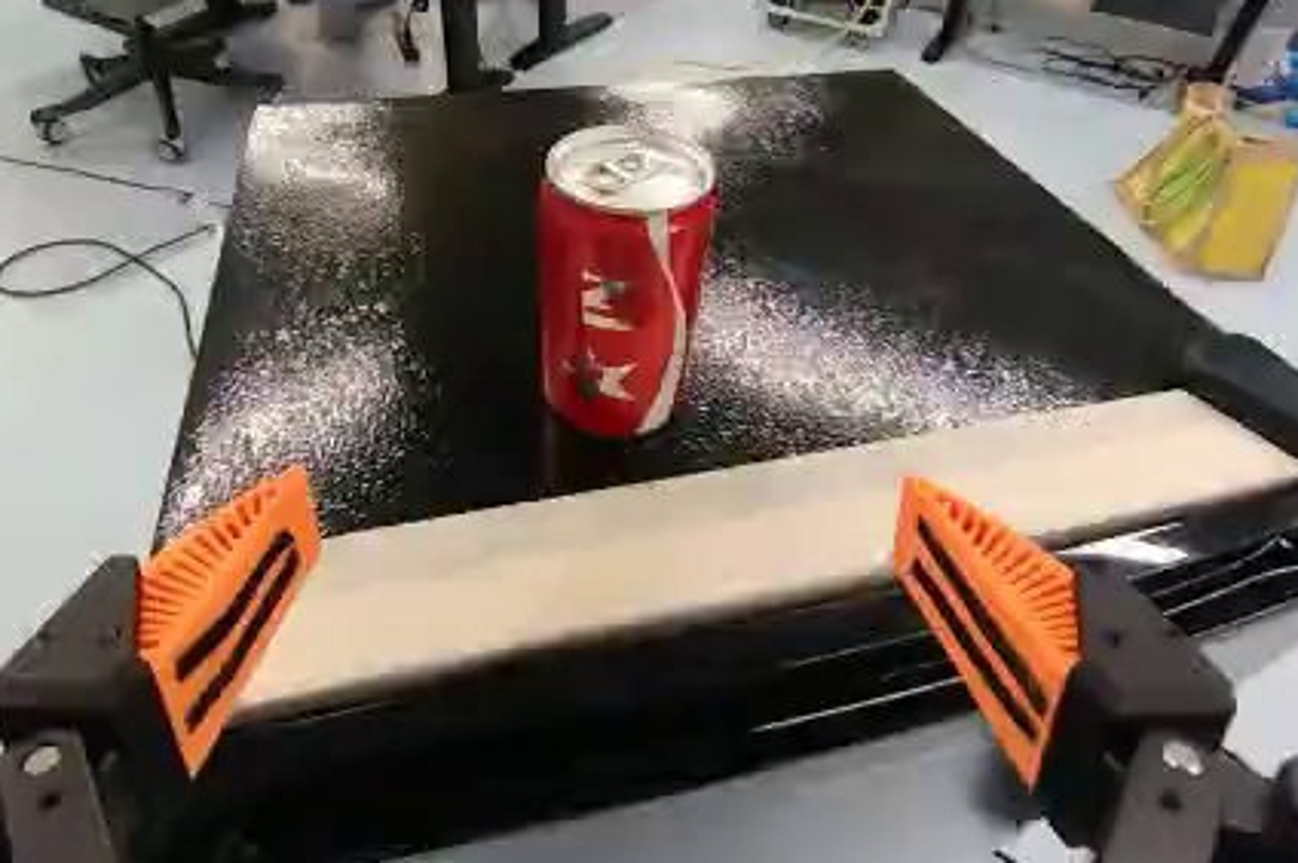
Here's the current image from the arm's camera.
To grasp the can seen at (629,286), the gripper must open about 2.2 in.
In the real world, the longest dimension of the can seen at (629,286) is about 4.5 in.
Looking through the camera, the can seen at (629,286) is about 9.5 in away.
